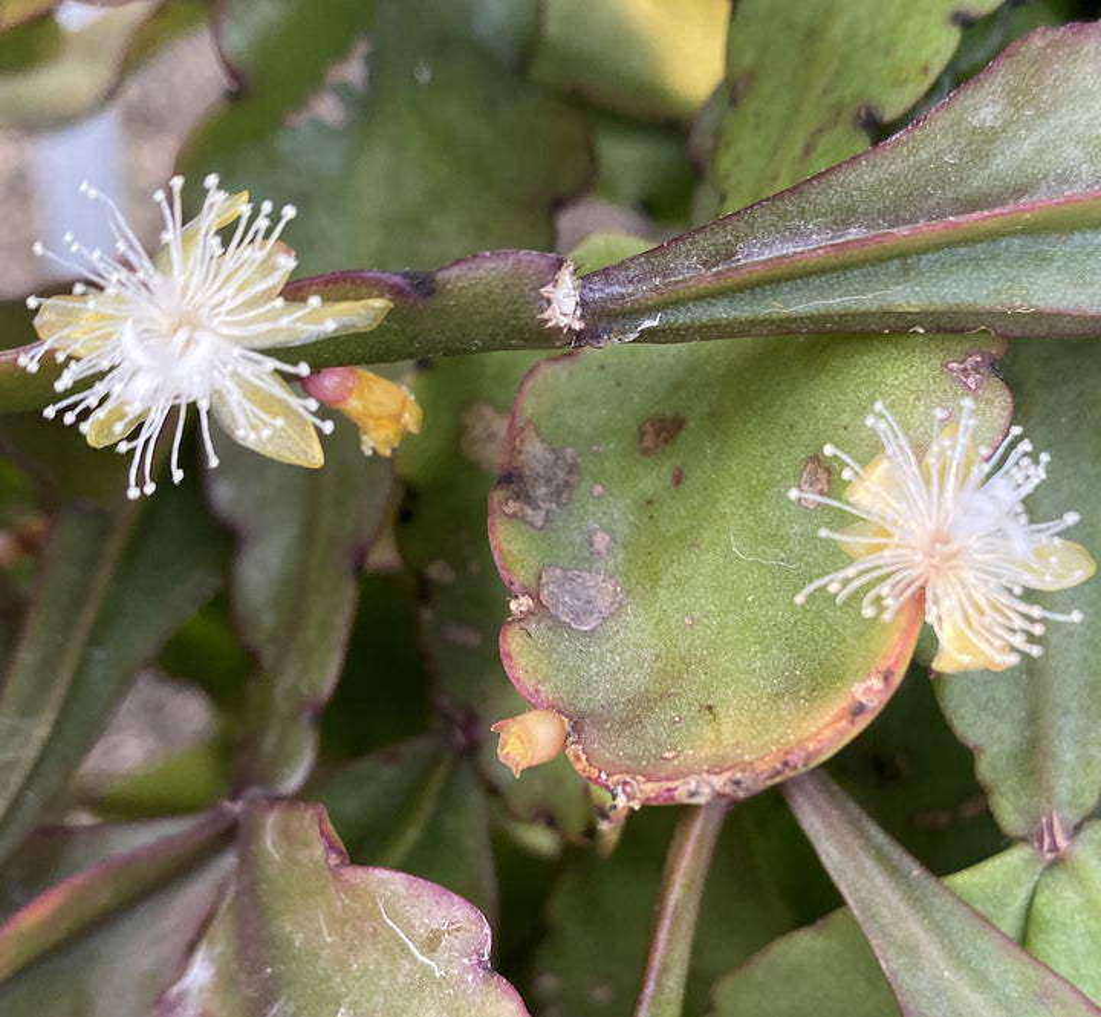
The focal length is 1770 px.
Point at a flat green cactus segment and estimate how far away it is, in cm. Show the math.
Position in the image: (707, 552)
Edge pixels: (583, 773), (821, 341)
Span in the image = √((821 - 583)² + (773 - 341)²) = 493 px
Actual span ≈ 3.0 cm
Depth = focal length × actual span / span in the image = 1770 × 3.0 / 493 = 10.8 cm
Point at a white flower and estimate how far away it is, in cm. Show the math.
Position in the image: (188, 334)
Edge pixels: (20, 358), (384, 315)
Span in the image = √((384 - 20)² + (358 - 315)²) = 367 px
Actual span ≈ 2.2 cm
Depth = focal length × actual span / span in the image = 1770 × 2.2 / 367 = 10.6 cm
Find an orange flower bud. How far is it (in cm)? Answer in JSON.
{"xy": [367, 406], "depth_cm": 11.1}
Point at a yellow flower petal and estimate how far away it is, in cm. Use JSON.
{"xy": [321, 320], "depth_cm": 10.2}
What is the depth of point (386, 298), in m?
0.104
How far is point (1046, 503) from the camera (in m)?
0.114
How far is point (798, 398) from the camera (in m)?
0.109
